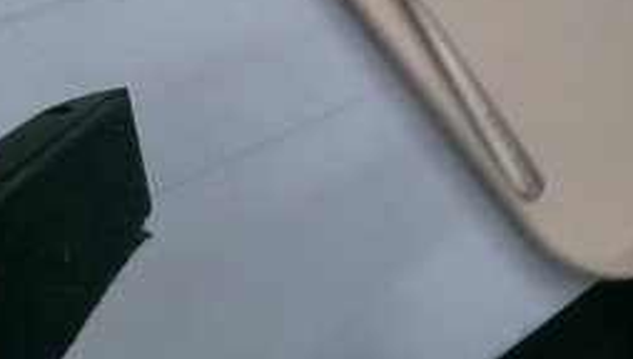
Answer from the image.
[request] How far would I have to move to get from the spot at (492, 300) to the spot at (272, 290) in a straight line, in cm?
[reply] 7.5cm
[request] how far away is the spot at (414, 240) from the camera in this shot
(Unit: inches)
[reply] 7.5in
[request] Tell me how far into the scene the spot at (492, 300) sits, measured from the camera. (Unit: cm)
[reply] 18.4cm
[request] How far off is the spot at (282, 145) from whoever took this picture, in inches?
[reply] 7.9in
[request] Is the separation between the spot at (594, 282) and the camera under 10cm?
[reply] no
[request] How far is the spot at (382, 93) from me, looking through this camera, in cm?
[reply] 21.7cm
